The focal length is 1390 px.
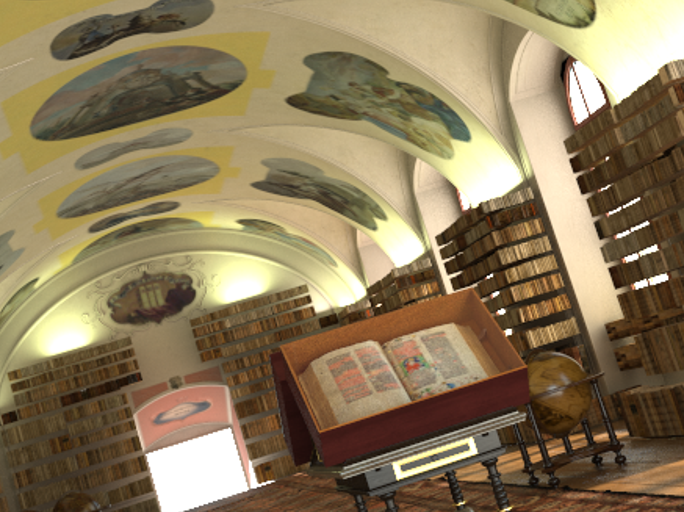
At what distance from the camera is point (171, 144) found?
92.6ft

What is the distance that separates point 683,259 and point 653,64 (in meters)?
2.55

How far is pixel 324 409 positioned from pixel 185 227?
31.5m

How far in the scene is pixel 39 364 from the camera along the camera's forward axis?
37.3m

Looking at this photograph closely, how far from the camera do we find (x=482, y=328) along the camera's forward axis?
827 centimetres

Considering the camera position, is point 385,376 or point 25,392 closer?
point 385,376

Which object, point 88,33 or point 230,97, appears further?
point 230,97

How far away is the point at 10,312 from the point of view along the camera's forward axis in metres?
37.9

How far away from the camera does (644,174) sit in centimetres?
1572

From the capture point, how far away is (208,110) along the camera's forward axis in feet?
84.7

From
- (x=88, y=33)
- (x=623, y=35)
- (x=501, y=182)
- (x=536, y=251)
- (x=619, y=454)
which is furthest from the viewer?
(x=501, y=182)

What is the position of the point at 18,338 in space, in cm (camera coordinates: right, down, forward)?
(-888, 226, 3810)

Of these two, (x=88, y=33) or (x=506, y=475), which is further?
(x=88, y=33)

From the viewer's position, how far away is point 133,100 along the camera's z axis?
2398 cm

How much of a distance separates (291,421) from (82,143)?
57.0 ft

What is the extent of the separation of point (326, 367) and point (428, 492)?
36.6ft

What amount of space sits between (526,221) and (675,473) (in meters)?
10.2

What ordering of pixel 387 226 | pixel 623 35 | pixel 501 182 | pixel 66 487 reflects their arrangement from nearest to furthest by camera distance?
pixel 623 35
pixel 501 182
pixel 387 226
pixel 66 487

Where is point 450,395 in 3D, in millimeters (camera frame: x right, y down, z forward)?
(604, 776, 7873)

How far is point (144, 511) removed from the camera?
3671 cm

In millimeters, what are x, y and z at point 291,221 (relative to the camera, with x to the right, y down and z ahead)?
(-1335, -926, 36902)

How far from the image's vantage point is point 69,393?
38.1 metres

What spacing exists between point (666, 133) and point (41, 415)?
26.5 m
